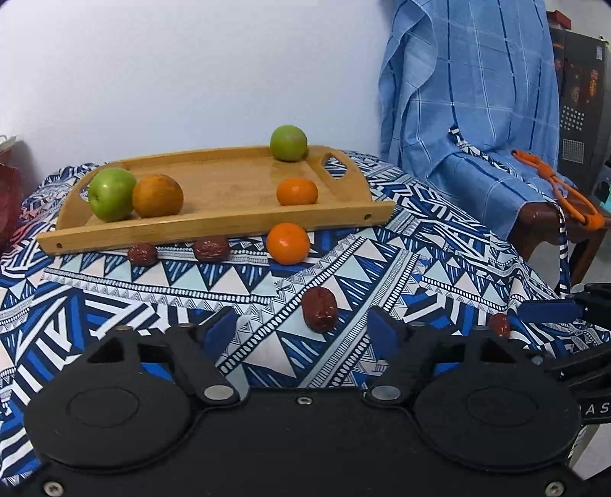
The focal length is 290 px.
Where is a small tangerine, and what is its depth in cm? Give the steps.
Location: (297, 192)
Endpoints: (276, 192), (318, 190)
Size in pixels = √((318 − 276)² + (192 − 190)²) = 42 px
True size ≈ 4.2 cm
Depth = focal length × true size ÷ size in pixels = 290 × 4.2 ÷ 42 = 29.0 cm
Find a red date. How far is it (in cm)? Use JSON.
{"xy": [319, 309], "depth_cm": 17.6}
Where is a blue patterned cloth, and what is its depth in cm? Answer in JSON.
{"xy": [420, 237], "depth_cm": 29.2}
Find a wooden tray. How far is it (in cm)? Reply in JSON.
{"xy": [229, 180], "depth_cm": 36.1}
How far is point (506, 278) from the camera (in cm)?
24.4
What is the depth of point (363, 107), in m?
0.649
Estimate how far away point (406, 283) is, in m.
0.227
